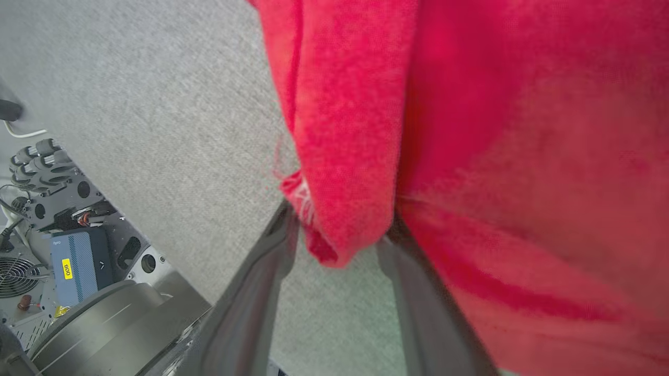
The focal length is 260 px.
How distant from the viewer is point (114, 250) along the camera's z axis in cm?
23.4

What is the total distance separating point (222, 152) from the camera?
0.106 meters

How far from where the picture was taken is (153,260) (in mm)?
231

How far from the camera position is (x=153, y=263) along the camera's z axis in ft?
0.759

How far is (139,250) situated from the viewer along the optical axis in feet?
0.764
